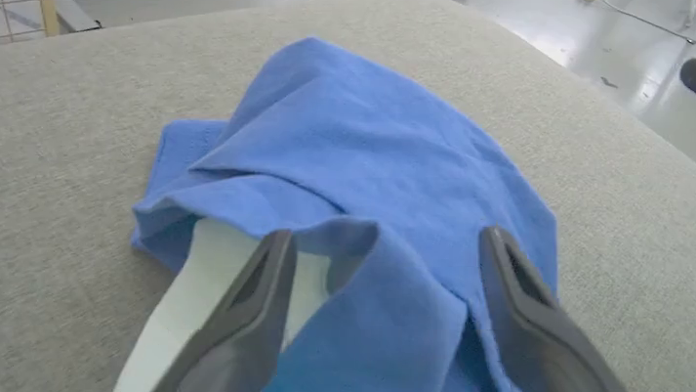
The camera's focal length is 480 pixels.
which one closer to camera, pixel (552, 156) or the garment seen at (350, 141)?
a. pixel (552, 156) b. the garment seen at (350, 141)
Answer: b. the garment seen at (350, 141)
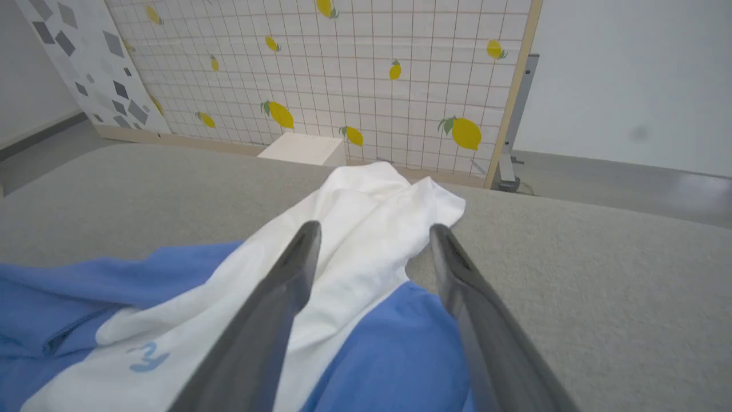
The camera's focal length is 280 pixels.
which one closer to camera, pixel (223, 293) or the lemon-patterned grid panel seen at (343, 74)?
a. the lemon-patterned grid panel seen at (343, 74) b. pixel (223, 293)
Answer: b. pixel (223, 293)
